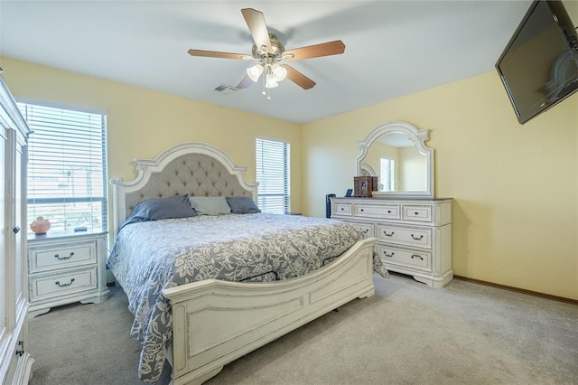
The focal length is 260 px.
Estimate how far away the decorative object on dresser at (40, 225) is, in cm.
250.8
